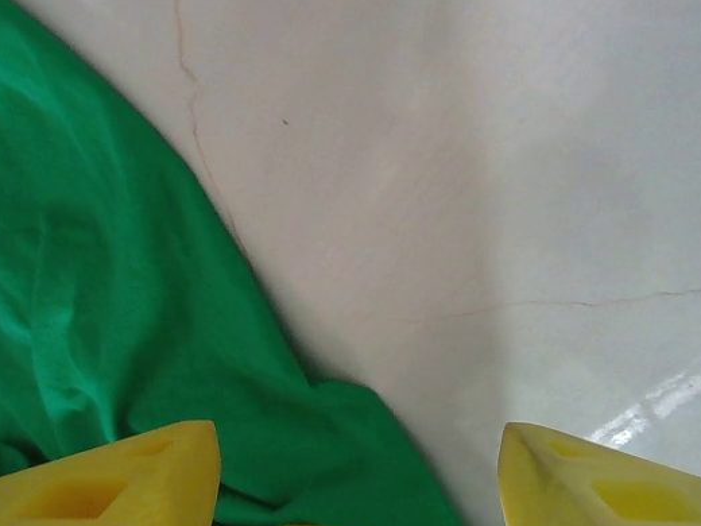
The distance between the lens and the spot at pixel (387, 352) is 0.190 m.
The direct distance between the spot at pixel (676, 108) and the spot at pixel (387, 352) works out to 0.115 m.
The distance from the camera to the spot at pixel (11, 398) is 0.305 m.
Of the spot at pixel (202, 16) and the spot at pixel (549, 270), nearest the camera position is the spot at pixel (549, 270).
